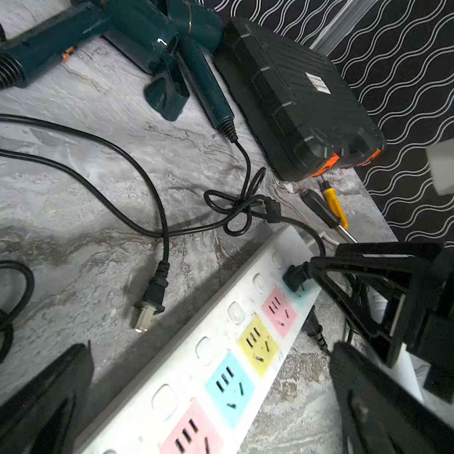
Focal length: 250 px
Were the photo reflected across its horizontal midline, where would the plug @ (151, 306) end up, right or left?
left
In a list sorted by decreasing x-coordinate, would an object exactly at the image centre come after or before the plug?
before
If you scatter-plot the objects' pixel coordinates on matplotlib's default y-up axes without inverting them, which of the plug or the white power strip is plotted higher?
the white power strip
